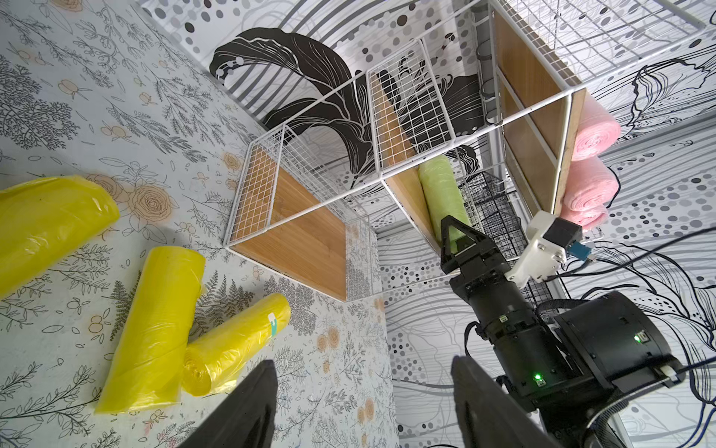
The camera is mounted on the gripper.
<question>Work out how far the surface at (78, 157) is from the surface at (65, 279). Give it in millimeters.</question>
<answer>108 millimeters</answer>
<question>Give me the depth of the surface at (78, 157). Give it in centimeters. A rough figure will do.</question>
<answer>24 centimeters</answer>
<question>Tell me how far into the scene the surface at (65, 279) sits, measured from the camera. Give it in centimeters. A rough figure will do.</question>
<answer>21 centimeters</answer>
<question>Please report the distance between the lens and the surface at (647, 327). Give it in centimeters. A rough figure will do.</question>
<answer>21 centimeters</answer>
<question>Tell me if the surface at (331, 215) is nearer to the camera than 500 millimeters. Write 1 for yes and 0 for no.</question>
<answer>0</answer>
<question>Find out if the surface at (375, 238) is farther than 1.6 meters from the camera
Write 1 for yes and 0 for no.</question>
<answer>0</answer>
